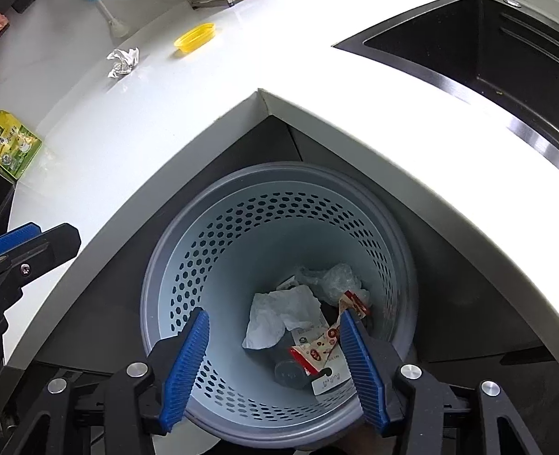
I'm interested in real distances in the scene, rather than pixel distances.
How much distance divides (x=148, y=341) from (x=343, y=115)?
0.890ft

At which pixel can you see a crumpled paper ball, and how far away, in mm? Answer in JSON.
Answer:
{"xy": [123, 61], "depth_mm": 435}

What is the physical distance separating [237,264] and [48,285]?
25.7 centimetres

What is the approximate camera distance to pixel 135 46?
567mm

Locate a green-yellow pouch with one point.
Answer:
(13, 144)

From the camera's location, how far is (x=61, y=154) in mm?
401

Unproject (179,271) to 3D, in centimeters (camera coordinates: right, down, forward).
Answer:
(-11.6, 5.0, 31.5)

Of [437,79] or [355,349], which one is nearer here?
[355,349]

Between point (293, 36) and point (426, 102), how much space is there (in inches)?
7.96

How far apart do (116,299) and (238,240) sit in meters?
0.180

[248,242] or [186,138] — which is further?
[248,242]

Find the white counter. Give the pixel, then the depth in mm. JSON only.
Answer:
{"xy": [388, 129], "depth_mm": 183}

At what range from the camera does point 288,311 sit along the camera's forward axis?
1.282 ft

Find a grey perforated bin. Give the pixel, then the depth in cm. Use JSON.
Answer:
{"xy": [198, 230], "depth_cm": 31.9}

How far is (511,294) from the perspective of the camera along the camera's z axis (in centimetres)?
12.9

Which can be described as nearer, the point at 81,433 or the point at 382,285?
the point at 81,433

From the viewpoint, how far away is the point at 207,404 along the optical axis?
0.728 feet

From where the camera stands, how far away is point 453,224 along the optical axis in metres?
0.151

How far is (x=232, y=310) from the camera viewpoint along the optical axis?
412mm

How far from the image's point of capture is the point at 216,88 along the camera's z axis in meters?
0.283

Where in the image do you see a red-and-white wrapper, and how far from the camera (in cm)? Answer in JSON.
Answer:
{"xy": [321, 343], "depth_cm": 32.6}

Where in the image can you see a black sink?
[526,58]

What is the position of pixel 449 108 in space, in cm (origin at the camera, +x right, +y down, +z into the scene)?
(12.9, -9.4, 17.6)
